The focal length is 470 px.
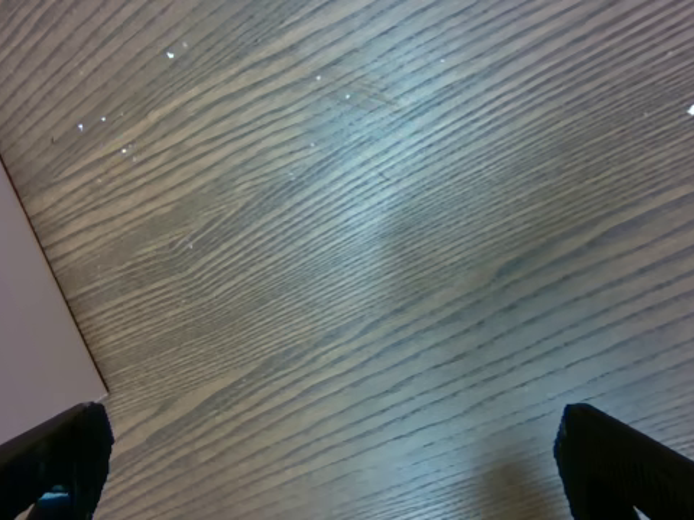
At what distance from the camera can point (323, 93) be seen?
0.249 metres

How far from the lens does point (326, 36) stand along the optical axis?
0.244 meters

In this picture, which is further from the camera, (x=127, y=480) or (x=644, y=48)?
(x=127, y=480)

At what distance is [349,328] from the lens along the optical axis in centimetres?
27.1

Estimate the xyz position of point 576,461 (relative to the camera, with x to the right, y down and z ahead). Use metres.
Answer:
(0.043, 0.038, 0.089)

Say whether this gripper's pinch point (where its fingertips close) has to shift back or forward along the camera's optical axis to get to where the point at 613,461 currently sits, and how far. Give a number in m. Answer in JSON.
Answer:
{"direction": "back", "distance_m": 0.017}

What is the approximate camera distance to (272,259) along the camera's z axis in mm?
273

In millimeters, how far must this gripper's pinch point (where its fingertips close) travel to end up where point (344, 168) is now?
181

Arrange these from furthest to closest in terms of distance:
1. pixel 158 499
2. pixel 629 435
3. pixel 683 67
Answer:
1. pixel 158 499
2. pixel 683 67
3. pixel 629 435

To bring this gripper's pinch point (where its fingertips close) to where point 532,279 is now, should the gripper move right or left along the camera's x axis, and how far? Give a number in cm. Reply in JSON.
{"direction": "right", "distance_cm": 10.0}

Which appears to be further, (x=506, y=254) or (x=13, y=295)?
(x=13, y=295)

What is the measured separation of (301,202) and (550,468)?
202 millimetres

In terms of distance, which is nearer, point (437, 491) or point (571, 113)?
point (571, 113)

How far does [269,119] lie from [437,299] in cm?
13.6

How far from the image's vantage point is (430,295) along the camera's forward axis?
0.847ft

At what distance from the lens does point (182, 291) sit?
0.289 metres

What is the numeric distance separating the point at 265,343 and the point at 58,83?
20.6 cm

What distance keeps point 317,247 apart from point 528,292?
0.115m

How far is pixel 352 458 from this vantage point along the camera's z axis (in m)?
0.287

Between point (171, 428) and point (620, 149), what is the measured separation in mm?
311

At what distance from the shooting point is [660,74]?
217mm

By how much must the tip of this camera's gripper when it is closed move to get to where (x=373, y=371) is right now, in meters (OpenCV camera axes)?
(0.019, 0.031, 0.179)

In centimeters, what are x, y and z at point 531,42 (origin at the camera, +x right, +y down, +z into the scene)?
(8.7, -10.4, 22.5)

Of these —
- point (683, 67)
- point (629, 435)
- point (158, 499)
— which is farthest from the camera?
point (158, 499)

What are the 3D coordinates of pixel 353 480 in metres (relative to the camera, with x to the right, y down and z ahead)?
(0.004, 0.136, 0.290)

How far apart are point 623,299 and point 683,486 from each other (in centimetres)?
19.8

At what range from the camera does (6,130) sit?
294 mm
